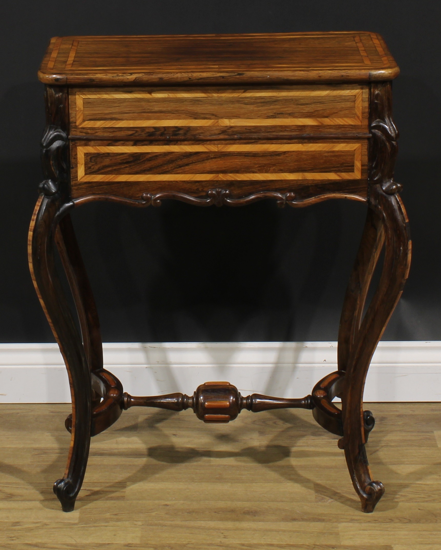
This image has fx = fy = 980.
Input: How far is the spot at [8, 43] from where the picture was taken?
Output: Roughly 185.0 cm.
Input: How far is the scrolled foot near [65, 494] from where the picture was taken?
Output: Roughly 167.5 cm.
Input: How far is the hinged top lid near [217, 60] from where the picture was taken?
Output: Roughly 150.2 cm.
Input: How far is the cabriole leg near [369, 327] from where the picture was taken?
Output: Roughly 160.8 cm.
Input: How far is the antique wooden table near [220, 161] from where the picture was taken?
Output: Roughly 149.5 cm.
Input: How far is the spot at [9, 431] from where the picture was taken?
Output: Roughly 192.9 cm.
